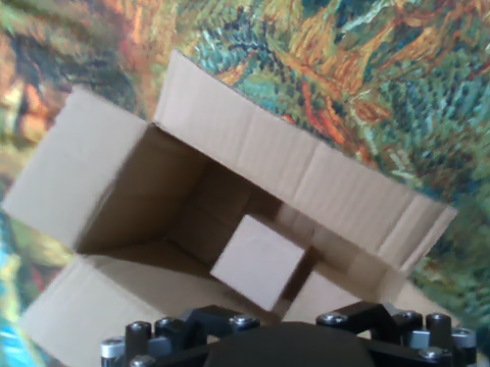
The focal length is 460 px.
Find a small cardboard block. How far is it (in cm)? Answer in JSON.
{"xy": [260, 262], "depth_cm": 38.2}
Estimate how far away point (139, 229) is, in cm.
39.3
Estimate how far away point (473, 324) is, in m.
0.414
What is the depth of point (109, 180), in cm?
32.0
